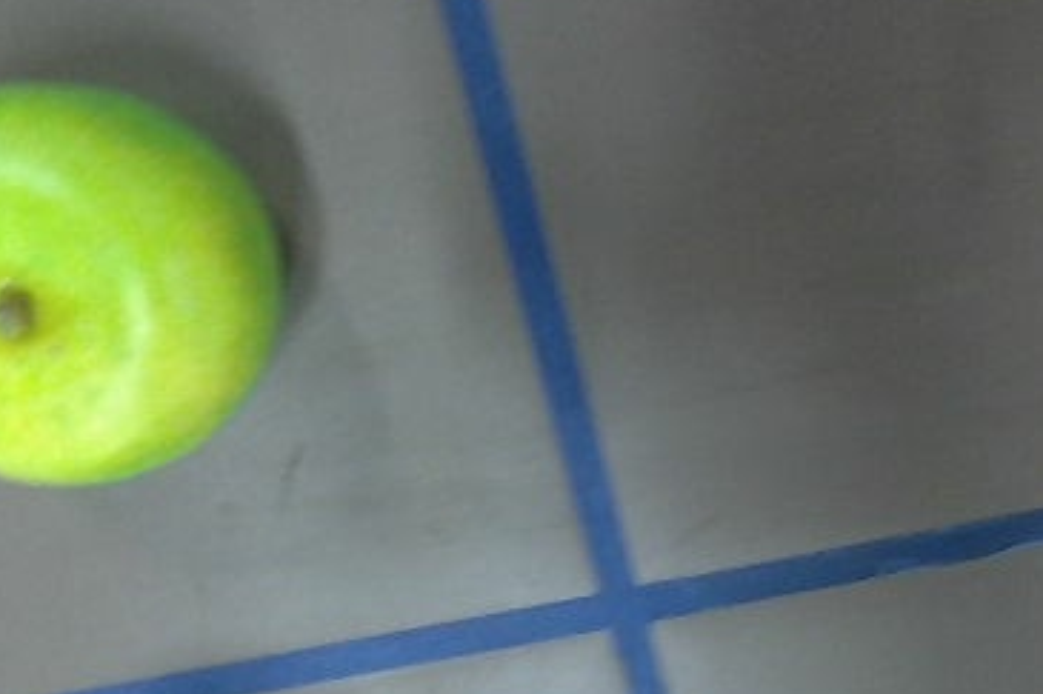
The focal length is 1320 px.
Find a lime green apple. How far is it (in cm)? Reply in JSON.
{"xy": [55, 275], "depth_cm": 24.2}
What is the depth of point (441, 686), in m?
0.325
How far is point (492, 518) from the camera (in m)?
0.312
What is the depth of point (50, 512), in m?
0.308
